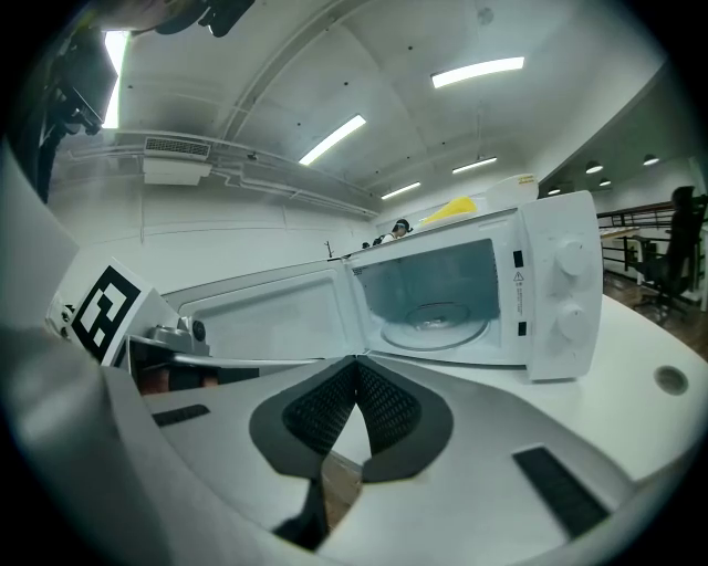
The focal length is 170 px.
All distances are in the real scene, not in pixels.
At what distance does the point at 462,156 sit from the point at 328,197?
3741 millimetres

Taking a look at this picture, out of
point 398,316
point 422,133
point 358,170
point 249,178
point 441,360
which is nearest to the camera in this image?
point 441,360

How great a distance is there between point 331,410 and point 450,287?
0.50 m

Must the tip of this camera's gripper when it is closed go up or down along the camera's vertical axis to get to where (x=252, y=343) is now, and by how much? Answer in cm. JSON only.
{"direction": "down", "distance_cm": 5.4}

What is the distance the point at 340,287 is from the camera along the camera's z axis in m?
0.36

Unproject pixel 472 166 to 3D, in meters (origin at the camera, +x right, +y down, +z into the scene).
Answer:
(3.086, -2.972, 3.349)

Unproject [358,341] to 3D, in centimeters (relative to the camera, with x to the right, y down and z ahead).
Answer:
(0.8, 15.0, 38.7)

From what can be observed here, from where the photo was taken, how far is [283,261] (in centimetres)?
297.6

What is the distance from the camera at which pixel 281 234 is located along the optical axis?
9.909 feet

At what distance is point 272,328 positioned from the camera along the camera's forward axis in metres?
0.27

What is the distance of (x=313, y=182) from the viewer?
342.5cm

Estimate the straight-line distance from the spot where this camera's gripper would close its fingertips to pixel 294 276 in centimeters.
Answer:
22.3

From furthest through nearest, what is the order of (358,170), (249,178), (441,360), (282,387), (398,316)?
1. (358,170)
2. (249,178)
3. (398,316)
4. (441,360)
5. (282,387)

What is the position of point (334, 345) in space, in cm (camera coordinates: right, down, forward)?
(-4.6, 14.5, 34.7)

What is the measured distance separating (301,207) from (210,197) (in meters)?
1.83

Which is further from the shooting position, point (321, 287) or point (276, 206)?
point (276, 206)

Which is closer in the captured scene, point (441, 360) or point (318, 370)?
point (318, 370)

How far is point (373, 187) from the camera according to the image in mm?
4545

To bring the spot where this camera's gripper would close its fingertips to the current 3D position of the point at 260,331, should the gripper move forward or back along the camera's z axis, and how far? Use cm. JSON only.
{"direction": "forward", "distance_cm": 14.7}

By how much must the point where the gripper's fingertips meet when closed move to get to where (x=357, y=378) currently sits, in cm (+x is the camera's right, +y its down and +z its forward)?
(0.8, 1.3, -0.6)

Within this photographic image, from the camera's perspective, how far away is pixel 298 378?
0.07m

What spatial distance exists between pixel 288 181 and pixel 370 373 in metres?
3.73

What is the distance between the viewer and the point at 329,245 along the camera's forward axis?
12.435 ft

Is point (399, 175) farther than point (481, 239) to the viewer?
Yes

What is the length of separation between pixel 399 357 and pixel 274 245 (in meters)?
3.10

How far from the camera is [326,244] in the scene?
3.75 meters

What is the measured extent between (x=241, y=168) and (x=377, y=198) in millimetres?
4049
